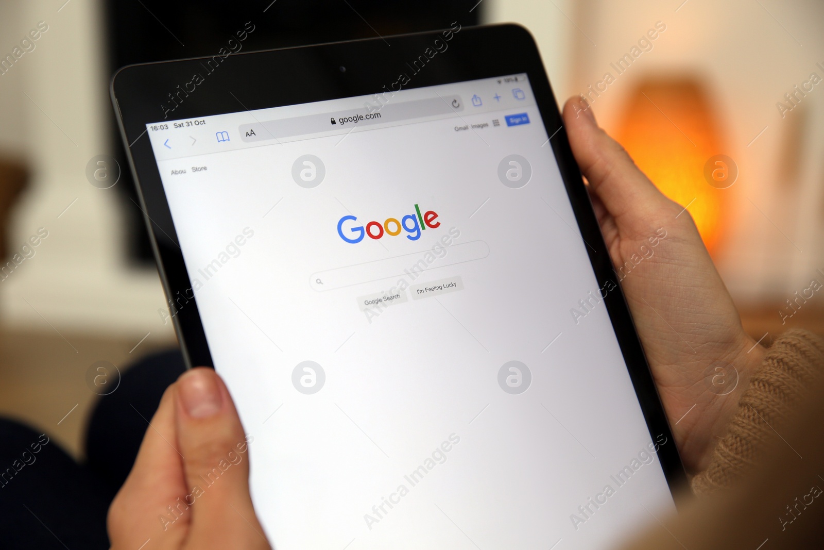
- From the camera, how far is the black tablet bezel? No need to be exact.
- 8 in
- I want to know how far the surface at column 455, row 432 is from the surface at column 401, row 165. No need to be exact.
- 3 in
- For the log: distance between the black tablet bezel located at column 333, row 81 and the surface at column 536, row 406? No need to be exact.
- 5 in
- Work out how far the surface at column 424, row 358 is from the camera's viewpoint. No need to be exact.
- 7 in
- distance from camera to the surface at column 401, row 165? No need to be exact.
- 8 in
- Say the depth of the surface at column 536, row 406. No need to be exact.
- 7 in
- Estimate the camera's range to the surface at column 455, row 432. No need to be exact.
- 7 in
